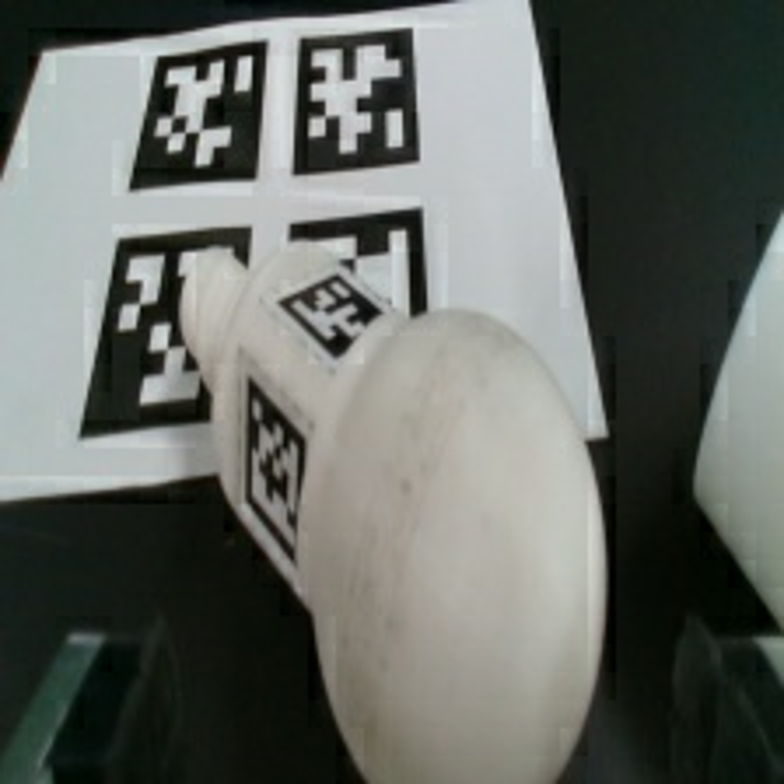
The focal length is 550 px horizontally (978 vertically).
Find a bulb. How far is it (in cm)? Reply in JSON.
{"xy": [425, 488], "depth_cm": 8.9}
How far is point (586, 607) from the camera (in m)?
0.092
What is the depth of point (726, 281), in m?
0.180
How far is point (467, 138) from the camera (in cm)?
21.0
